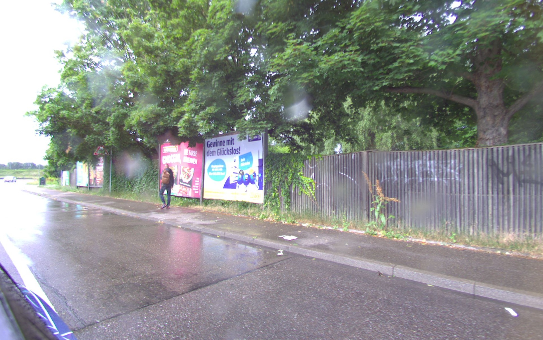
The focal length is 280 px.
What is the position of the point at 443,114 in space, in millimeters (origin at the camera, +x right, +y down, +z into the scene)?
(4808, -1443, 7695)

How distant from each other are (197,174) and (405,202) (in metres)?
8.62

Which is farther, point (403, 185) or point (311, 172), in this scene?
point (311, 172)

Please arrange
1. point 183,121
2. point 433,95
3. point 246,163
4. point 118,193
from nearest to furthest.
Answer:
point 433,95 < point 183,121 < point 246,163 < point 118,193

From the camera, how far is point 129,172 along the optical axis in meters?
17.4

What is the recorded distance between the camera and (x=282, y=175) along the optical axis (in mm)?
9185

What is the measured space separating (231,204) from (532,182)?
8.37 metres

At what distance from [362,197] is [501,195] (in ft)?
9.36

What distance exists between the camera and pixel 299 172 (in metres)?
8.83

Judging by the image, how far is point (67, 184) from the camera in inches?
1220

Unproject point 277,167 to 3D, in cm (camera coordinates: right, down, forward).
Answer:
(35, -6, 931)

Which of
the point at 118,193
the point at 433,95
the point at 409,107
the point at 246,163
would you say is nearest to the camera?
the point at 433,95

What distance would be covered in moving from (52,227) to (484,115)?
11.6 metres

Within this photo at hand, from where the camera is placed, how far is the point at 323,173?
8.28 meters

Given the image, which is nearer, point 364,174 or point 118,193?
point 364,174

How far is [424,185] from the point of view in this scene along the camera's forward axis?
6.49 meters

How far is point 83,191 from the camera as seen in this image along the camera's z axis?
22498 millimetres

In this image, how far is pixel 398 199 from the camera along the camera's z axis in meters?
6.83

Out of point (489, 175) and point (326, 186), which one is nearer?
point (489, 175)

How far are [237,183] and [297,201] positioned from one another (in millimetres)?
2775

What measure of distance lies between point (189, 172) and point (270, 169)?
4.99 m

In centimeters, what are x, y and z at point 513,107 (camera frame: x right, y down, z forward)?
(546, -132, 626)

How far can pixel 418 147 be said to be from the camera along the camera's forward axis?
90.0ft
